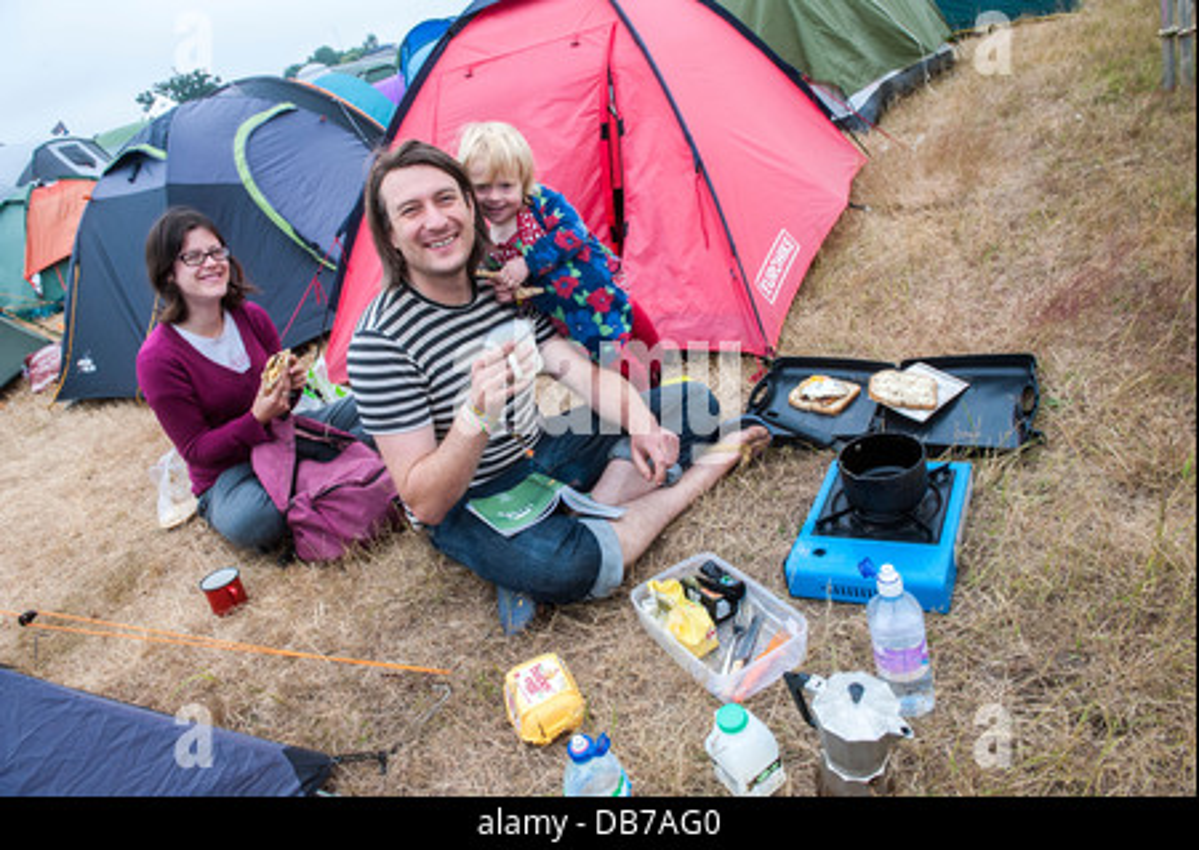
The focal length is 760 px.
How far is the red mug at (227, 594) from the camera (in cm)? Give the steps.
Endpoints: (211, 572), (232, 612)
Actual size: about 14.1 cm
Size in the image = sqrt((232 - 211)^2 + (612 - 572)^2) = 45 px
Depth = focal length * actual size / size in the image = 760 * 14.1 / 45 = 238.1 cm
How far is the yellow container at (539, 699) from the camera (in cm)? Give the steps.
Endpoints: (522, 662), (560, 737)
Actual size: about 18.6 cm
Size in the image = sqrt((560 - 522)^2 + (737 - 662)^2) = 84 px
Depth = focal length * actual size / size in the image = 760 * 18.6 / 84 = 168.3 cm
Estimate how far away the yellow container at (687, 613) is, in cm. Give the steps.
Endpoints: (650, 582), (714, 650)
Actual size: about 22.1 cm
Size in the image = sqrt((714 - 650)^2 + (650 - 582)^2) = 93 px
Depth = focal length * actual size / size in the image = 760 * 22.1 / 93 = 180.6 cm
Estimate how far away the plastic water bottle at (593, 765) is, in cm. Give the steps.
Endpoints: (562, 784), (631, 784)
Actual size: about 13.3 cm
Size in the image = 631 - 562 = 69 px
Depth = focal length * actual size / size in the image = 760 * 13.3 / 69 = 146.5 cm
